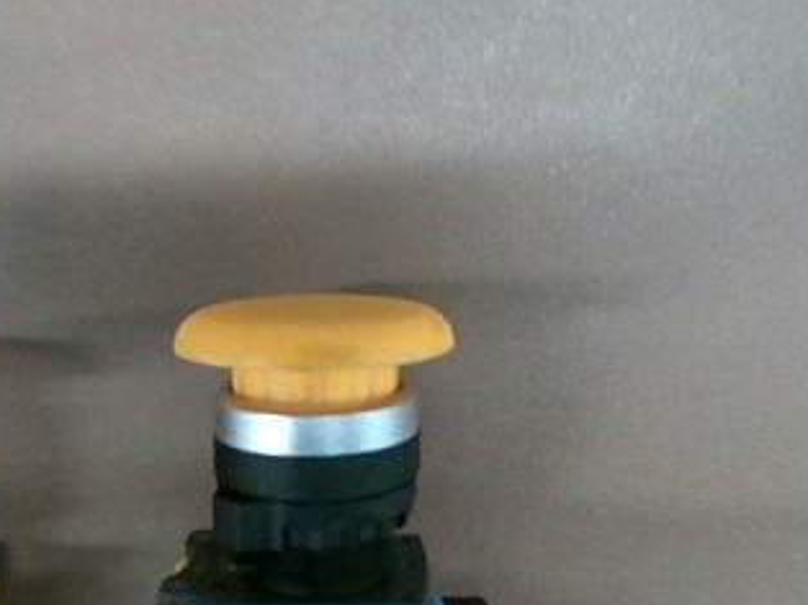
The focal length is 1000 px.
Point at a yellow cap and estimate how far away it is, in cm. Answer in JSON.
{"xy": [304, 353], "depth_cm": 13.5}
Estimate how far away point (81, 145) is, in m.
0.166
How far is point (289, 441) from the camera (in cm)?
13.4
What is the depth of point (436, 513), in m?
0.176
